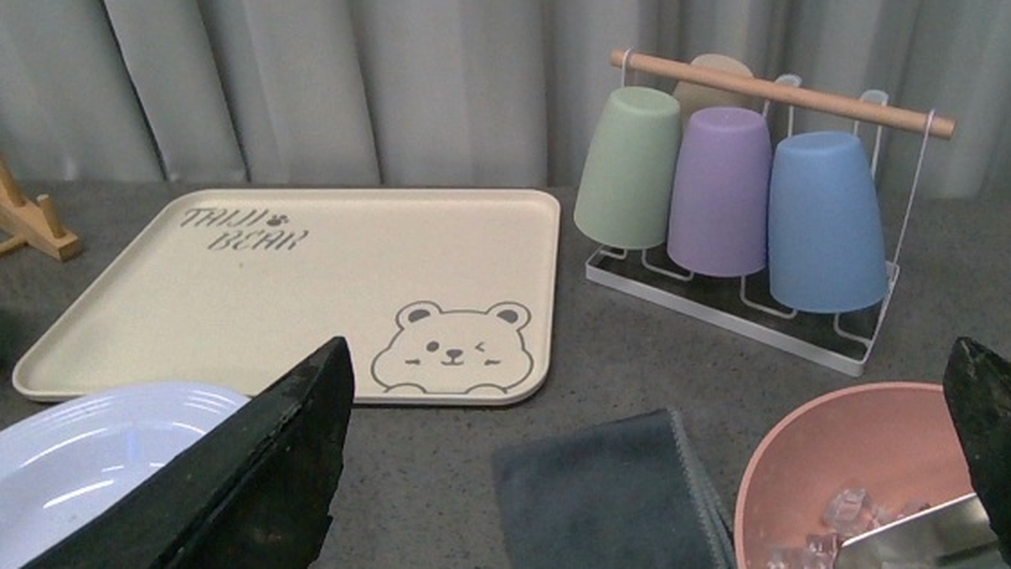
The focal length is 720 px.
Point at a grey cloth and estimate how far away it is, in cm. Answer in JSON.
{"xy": [614, 510], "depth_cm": 40.8}
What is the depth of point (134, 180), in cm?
76.1
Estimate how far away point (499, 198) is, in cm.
72.2
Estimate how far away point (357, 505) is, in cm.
42.3
